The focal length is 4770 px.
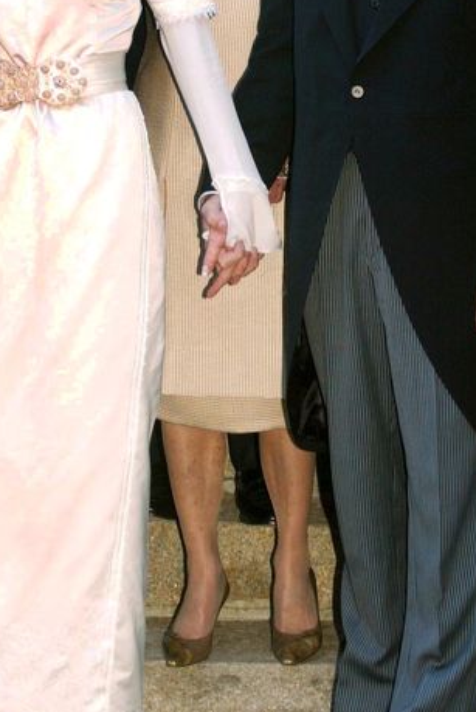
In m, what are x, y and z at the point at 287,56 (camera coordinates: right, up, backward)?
(0.10, 0.59, -9.41)

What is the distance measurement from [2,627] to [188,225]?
114 cm

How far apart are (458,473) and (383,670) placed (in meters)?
0.52

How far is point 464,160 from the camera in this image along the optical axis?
350 inches

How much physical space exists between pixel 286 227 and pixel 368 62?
608 millimetres

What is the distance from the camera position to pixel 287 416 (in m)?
9.48

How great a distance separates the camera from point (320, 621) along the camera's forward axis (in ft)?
34.6

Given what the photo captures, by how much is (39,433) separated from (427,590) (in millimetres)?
789

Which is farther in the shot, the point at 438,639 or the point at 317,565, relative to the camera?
the point at 317,565

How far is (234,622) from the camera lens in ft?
34.9

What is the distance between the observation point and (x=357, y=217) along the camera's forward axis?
8995mm

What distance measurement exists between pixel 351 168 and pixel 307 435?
2.19 feet

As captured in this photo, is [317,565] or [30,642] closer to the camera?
[30,642]

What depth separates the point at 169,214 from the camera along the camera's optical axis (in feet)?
32.3

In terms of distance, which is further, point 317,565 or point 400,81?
point 317,565

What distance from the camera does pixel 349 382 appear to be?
9.09 metres

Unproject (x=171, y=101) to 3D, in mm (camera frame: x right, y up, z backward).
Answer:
(-137, 524, -9810)

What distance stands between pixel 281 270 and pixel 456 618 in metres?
1.22

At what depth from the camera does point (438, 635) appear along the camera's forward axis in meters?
8.91

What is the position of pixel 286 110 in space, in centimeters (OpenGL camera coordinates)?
(9, 48, -941)

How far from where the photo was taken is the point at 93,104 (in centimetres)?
904
